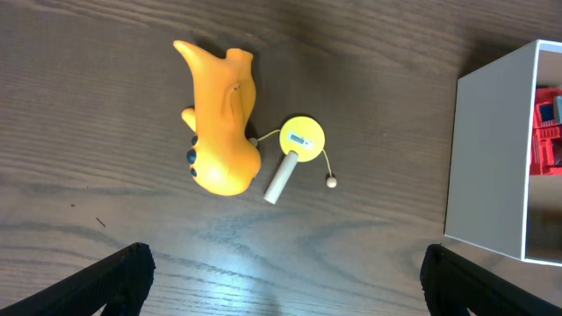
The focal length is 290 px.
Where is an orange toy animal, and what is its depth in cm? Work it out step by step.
Position in the image: (223, 156)
Opposite edges: (213, 56), (225, 195)
Span in the image = √((225 - 213)² + (195 - 56)²) = 140 px
Actual span ≈ 13.0 cm
Distance from the camera = focal length × actual span / span in the image = 290 × 13.0 / 140 = 26.9 cm
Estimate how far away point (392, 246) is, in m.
0.321
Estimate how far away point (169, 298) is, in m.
0.304
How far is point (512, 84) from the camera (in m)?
0.252
